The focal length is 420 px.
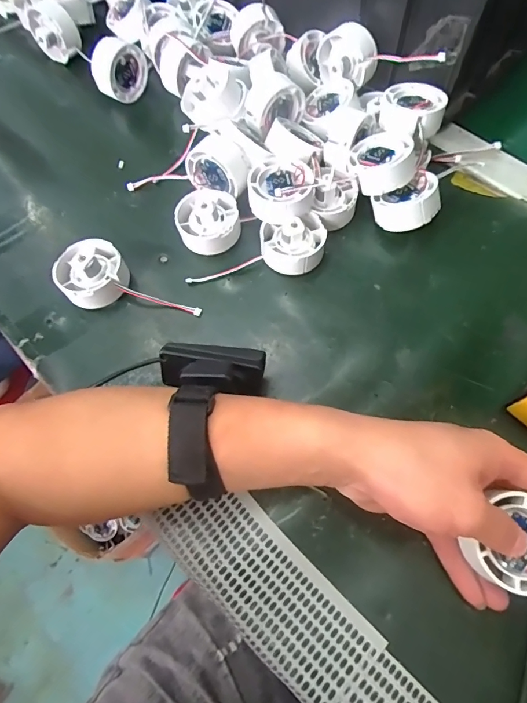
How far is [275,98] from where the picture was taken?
37.4 centimetres

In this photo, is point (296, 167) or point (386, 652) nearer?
point (386, 652)

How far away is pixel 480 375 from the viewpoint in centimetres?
31.5

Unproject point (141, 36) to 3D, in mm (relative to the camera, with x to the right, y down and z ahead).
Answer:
(-133, -343, 459)

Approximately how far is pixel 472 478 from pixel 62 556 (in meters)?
1.05

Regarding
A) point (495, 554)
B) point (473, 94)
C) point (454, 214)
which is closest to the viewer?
point (495, 554)

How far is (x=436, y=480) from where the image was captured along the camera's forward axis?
8.29 inches

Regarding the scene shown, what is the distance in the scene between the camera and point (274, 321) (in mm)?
344

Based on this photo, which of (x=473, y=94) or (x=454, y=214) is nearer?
(x=454, y=214)

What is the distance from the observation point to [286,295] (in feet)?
1.17

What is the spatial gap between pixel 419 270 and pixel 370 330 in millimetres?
77

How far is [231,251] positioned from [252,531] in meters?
0.23

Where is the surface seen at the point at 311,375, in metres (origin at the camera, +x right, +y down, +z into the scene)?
(0.037, 0.018, 0.320)

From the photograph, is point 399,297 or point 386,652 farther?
point 399,297

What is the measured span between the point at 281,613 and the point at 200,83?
16.89 inches

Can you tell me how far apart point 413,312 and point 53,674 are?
1.06 m

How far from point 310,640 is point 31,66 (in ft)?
2.23

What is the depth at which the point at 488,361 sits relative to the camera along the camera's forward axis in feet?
1.05

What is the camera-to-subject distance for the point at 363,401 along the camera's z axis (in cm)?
30.9

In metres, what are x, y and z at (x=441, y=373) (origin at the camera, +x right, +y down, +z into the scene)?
(0.133, 0.016, 0.316)

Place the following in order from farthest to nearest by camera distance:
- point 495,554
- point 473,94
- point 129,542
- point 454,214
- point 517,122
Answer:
point 129,542 → point 517,122 → point 473,94 → point 454,214 → point 495,554

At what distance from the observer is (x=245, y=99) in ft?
1.27

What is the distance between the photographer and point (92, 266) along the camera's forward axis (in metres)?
0.34
